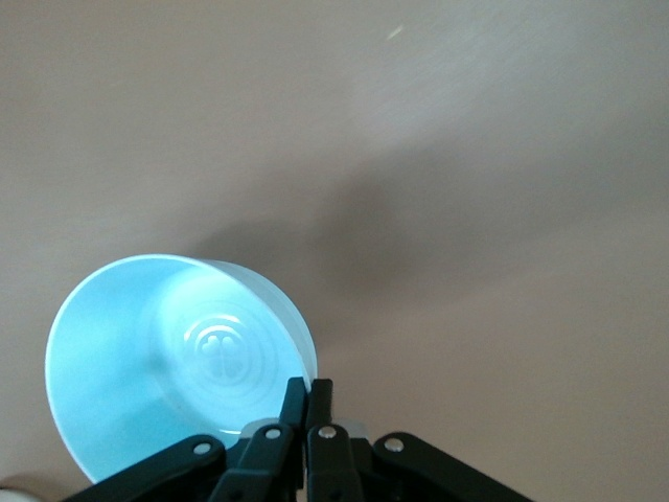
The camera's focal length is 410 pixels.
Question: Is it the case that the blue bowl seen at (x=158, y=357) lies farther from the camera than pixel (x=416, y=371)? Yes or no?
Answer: no

